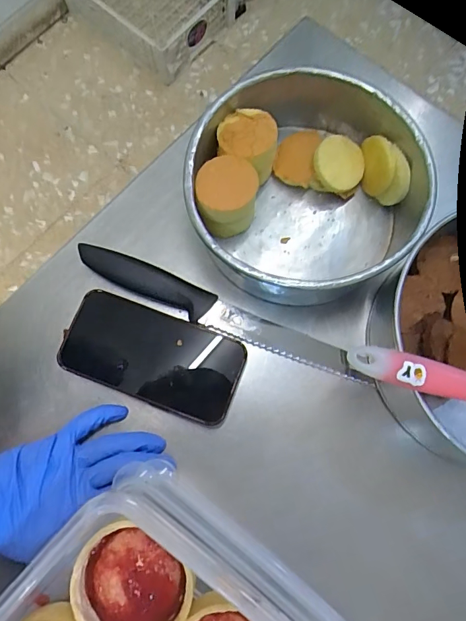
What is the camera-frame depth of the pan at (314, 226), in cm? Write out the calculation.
Edges: (183, 186), (437, 186)
True size across the line of sight ≈ 21.2 cm
Size in the image = 437 − 183 = 254 px
Focal length ≈ 440 px
Distance from the camera = focal length × true size ÷ size in the image = 440 × 21.2 ÷ 254 = 36.7 cm
